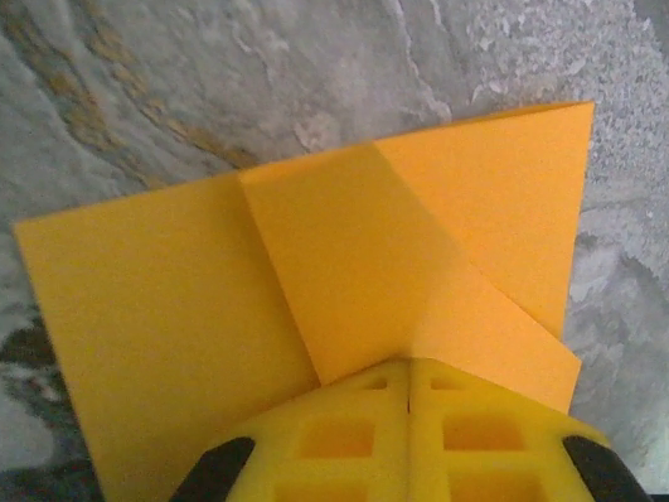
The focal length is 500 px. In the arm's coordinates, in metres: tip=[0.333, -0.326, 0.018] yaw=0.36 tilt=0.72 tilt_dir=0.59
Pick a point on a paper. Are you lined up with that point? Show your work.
Paper: at (368, 262)
Where the gripper would land if it went straight down: (399, 381)
Gap right in the picture ≈ -0.009 m
Gap up in the picture ≈ 0.028 m
Picture right, in the arm's axes = (cos(yaw), sin(yaw)) = (cos(0.36), sin(0.36)) = (0.936, 0.352)
Picture up, in the arm's axes = (-sin(yaw), cos(yaw)) = (-0.352, 0.936)
Move = gap right × picture right + gap up × picture up = -0.009 × (0.936, 0.352) + 0.028 × (-0.352, 0.936) = (-0.018, 0.023) m
New position = tip + move = (0.333, -0.326) + (-0.018, 0.023) = (0.315, -0.303) m
Distance to move = √((-0.018)² + 0.023²) = 0.029 m
Lined up (within 0.02 m)? 0.029 ≥ 0.02, so no
